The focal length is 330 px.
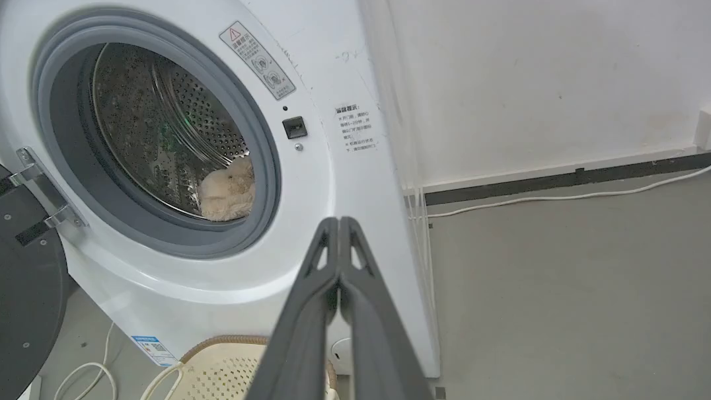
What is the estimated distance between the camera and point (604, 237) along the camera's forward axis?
0.754 metres

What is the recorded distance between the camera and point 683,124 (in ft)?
2.564

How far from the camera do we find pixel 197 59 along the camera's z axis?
34.4cm

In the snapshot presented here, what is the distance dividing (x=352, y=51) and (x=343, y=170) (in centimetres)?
11.6

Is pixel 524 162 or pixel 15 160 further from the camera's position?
pixel 524 162

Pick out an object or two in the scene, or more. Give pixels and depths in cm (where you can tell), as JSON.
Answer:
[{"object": "bear", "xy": [228, 190], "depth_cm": 58.4}, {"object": "white cable", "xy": [571, 198]}]

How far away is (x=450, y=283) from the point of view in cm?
74.8

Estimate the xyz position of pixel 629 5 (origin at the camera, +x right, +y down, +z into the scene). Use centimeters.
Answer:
(54.3, -38.5, 69.7)

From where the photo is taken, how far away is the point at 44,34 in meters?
0.362

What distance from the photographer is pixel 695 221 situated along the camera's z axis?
2.387 ft

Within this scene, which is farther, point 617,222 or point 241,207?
point 617,222

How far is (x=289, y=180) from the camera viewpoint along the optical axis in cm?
40.5

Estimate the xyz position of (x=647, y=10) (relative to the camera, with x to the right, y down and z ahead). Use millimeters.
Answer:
(581, -377, 696)

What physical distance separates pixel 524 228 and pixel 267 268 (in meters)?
0.664

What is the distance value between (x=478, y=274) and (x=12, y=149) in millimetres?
888

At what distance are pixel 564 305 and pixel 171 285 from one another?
74.4 cm

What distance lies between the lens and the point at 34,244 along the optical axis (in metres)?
0.443

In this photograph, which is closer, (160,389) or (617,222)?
(160,389)
